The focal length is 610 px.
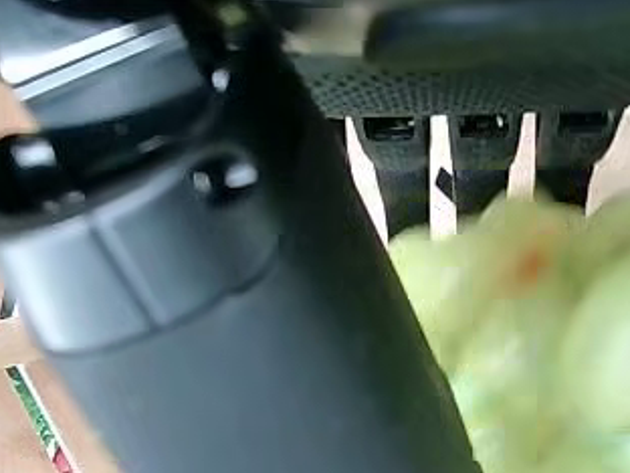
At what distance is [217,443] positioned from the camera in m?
0.061

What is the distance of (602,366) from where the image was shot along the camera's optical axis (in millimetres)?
90

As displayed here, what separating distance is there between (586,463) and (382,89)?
66 millimetres

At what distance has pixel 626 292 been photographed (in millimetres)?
91

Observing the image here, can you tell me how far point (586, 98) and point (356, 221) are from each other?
1.62 inches

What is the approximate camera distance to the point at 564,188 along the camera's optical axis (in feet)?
0.424

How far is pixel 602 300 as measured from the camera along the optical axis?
93 mm

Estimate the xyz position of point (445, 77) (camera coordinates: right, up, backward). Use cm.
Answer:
(1.6, 2.0, -7.5)

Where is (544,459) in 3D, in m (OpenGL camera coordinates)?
(0.038, -0.037, -0.095)

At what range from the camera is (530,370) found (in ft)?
0.321

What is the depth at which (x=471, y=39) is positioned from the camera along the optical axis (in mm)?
62

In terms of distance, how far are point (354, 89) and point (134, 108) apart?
0.035m

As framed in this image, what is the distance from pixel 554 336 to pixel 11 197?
79 mm

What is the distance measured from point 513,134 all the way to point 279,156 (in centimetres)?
7.8

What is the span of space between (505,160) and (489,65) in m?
0.063

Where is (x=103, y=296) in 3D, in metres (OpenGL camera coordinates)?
(-0.018, -0.005, -0.056)

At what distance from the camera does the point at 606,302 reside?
0.092 m

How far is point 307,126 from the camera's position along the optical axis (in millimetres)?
61
